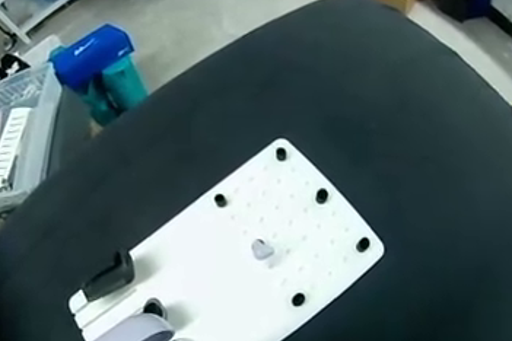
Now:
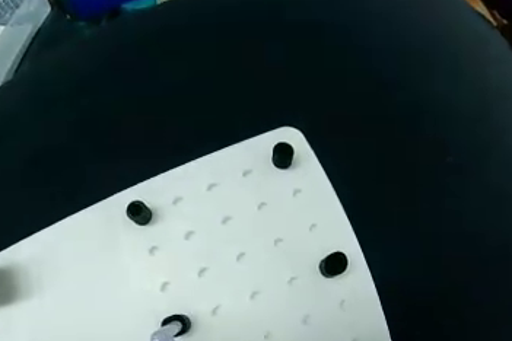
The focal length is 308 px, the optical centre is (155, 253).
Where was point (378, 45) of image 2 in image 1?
[315, 72]
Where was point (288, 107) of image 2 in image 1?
[273, 124]
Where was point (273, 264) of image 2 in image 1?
[294, 205]
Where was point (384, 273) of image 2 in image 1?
[351, 193]
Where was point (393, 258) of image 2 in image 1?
[353, 186]
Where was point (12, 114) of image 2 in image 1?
[101, 168]
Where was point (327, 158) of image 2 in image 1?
[304, 148]
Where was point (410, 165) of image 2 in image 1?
[349, 137]
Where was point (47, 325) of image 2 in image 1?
[182, 278]
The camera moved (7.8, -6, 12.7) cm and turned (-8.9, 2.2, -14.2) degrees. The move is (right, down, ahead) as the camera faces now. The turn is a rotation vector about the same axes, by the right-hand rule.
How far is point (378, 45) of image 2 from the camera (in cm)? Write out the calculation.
In image 1: (315, 72)
Lens distortion: too large to triangulate
Estimated depth ≈ 14.5 cm
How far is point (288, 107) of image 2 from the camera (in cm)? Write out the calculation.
In image 1: (273, 124)
Lens distortion: too large to triangulate
Estimated depth ≈ 15.8 cm
